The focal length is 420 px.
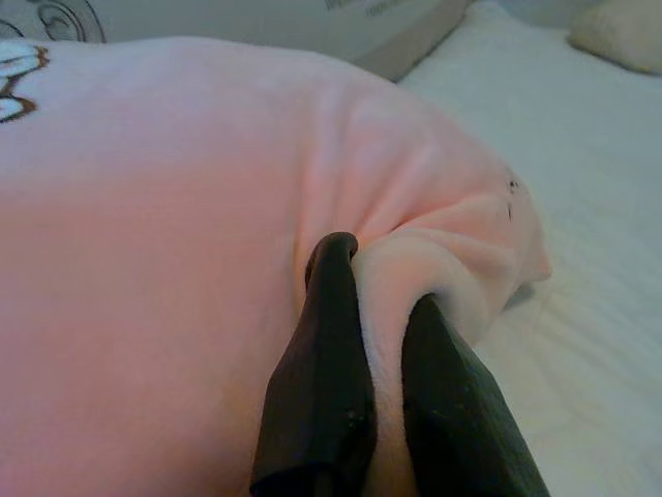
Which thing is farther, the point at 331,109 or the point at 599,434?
the point at 599,434

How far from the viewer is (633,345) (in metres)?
0.305

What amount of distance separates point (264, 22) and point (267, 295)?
1.033 ft

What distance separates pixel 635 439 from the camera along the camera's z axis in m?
0.251

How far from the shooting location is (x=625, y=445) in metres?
0.247

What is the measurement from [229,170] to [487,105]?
0.590m

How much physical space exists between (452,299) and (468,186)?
2.71 inches

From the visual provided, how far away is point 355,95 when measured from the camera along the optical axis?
157 millimetres

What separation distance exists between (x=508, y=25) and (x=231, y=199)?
1071 mm

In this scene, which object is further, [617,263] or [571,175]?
[571,175]

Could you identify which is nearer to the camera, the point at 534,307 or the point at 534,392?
the point at 534,392

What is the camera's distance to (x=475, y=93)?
0.637 meters

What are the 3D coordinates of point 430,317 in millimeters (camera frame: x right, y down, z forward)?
(17, 12, 70)

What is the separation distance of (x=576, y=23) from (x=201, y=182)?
3.192ft

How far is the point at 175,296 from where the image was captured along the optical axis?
0.274 feet

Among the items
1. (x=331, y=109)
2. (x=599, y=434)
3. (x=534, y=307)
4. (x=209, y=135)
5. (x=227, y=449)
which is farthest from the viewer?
(x=534, y=307)

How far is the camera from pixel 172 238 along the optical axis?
0.092 metres

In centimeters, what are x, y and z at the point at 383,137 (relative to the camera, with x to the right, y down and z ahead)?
(1.8, -3.7, 14.2)

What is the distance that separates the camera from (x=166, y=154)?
108mm

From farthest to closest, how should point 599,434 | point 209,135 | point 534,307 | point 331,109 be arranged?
point 534,307 > point 599,434 > point 331,109 > point 209,135

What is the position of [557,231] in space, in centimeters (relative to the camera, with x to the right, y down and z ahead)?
(21.9, -1.4, 40.2)

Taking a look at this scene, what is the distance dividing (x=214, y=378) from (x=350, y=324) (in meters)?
0.028

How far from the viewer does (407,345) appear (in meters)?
0.066
